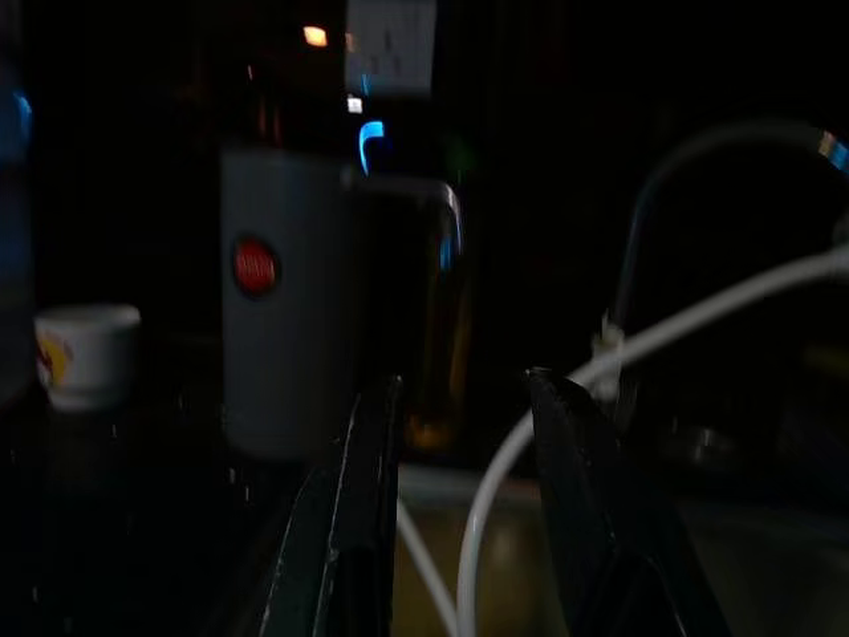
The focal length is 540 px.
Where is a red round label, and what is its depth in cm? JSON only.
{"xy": [255, 262], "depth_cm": 40.2}
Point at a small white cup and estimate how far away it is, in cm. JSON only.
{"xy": [86, 341], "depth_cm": 46.5}
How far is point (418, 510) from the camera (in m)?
0.449
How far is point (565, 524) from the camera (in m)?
0.080
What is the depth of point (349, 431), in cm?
8.4
